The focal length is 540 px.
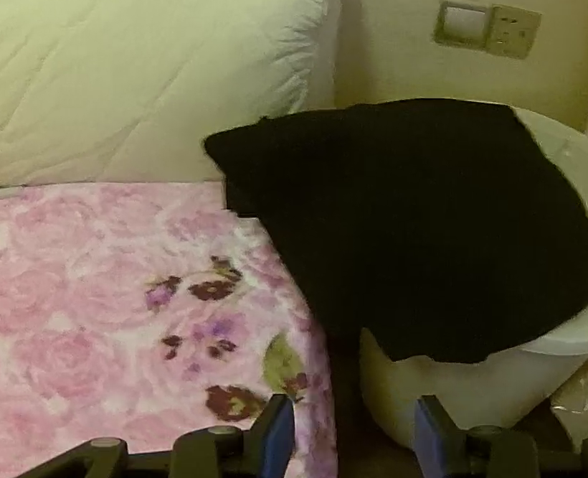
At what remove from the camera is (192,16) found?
2.043ft

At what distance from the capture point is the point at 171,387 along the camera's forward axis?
1.732ft

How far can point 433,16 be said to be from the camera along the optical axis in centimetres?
79.7

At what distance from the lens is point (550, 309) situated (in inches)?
21.29

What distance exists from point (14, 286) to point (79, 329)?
11.9 centimetres

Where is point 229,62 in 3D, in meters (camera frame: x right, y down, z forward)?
(-0.084, -0.220, 0.640)

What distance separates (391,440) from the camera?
3.342 feet

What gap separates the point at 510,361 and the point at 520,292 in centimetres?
14.6

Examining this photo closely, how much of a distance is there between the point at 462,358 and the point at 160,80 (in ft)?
1.619

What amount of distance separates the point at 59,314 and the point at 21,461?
181 millimetres

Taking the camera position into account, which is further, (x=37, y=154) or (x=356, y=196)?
(x=37, y=154)

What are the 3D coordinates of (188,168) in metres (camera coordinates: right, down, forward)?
(-0.144, -0.097, 0.716)

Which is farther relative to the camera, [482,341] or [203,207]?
[203,207]

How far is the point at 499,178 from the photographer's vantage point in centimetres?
58.9

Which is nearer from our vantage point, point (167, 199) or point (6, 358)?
point (6, 358)

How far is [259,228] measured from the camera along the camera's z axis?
66.6 cm

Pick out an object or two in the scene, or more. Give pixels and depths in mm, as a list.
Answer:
- black garment (422, 230): 562 mm
- pink rose-patterned cover (6, 337): 556 mm
- white pillow (78, 72): 632 mm

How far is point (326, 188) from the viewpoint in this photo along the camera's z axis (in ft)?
1.929
